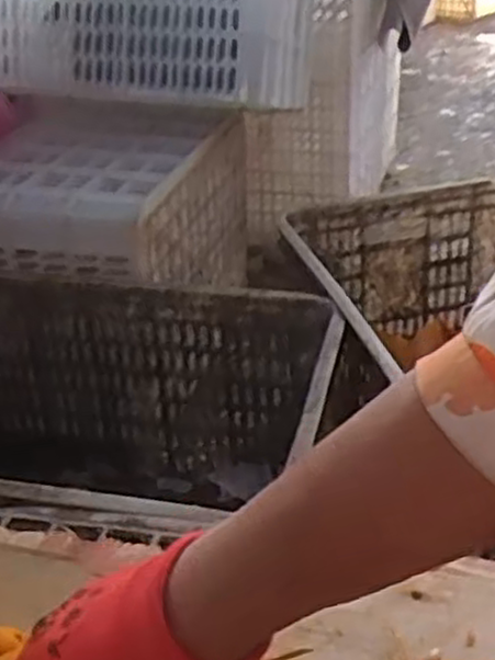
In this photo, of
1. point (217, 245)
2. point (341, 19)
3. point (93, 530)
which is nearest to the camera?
point (93, 530)

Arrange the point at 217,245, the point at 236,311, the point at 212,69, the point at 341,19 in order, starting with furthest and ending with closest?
the point at 341,19
the point at 217,245
the point at 212,69
the point at 236,311

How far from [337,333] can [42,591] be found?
0.379m

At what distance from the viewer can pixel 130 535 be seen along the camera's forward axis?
578 millimetres

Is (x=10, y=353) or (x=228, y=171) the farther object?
(x=228, y=171)

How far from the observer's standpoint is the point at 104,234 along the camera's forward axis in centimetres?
93.1

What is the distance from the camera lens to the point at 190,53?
43.41 inches

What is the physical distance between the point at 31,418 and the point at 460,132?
5.394 feet

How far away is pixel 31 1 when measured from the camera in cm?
112.0

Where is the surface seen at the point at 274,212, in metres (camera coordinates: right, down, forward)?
(0.051, -0.219, 1.541)

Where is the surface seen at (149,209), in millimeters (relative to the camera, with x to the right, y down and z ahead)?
(-110, -135, 937)

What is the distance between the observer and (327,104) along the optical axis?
1459 mm

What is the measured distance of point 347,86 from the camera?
1.467 metres

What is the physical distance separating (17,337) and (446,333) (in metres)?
0.575

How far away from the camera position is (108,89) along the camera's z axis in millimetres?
1137

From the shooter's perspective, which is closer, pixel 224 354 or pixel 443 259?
pixel 224 354

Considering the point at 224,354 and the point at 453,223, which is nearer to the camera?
the point at 224,354

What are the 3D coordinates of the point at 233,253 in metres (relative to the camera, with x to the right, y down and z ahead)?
(-0.022, -0.119, 1.296)

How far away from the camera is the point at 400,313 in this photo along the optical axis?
1161 mm

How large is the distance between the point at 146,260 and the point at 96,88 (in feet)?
1.070

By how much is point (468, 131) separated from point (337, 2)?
3.235 ft

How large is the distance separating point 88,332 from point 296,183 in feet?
2.297

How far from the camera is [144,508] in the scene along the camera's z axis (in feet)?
1.988
